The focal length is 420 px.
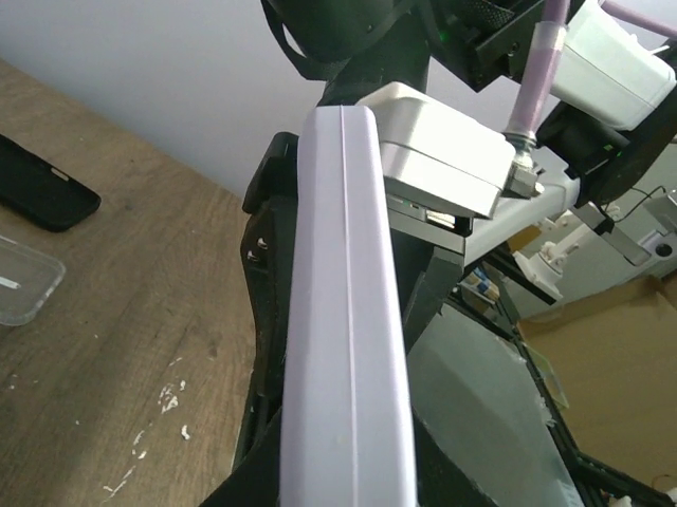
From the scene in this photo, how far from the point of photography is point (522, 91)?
0.139 metres

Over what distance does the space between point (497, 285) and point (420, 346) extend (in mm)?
616

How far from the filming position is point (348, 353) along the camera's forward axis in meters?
0.069

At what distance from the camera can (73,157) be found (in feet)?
1.619

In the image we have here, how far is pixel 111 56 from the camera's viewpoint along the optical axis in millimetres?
597

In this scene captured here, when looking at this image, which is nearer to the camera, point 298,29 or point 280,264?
point 280,264

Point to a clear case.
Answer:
(21,280)

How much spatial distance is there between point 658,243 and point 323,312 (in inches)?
33.47

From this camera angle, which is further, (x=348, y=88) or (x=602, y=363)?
(x=602, y=363)

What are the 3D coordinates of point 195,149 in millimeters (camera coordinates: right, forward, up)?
(-239, 670, 175)

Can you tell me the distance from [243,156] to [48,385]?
0.461 m

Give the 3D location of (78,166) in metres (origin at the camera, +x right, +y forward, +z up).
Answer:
(-0.314, 0.488, 0.108)

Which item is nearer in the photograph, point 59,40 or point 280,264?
point 280,264

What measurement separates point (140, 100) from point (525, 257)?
124.6 centimetres

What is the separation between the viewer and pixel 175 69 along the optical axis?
0.609 meters

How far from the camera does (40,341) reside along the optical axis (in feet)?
1.048

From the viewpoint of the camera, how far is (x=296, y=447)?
62 mm

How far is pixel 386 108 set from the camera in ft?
0.390
